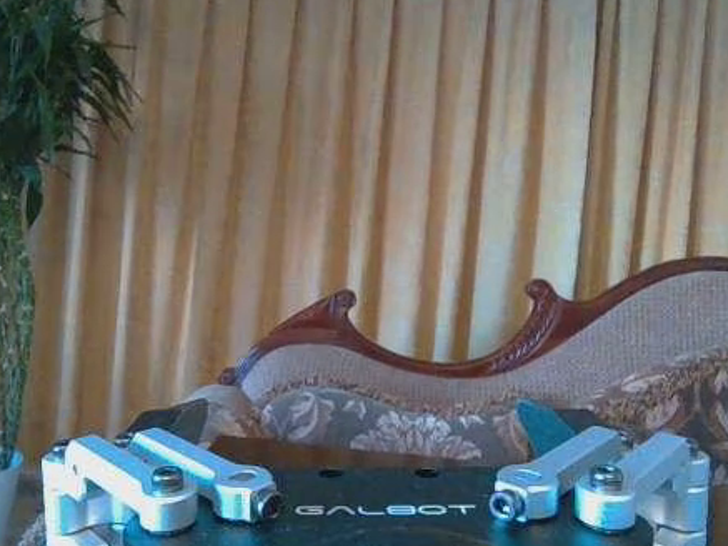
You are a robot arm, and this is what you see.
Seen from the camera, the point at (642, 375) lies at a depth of 1.7 m.
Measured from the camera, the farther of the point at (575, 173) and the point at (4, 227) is the point at (575, 173).
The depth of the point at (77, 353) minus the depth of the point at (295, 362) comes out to 0.6 m.
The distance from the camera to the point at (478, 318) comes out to 2.4 m.
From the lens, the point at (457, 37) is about 2.4 m away.
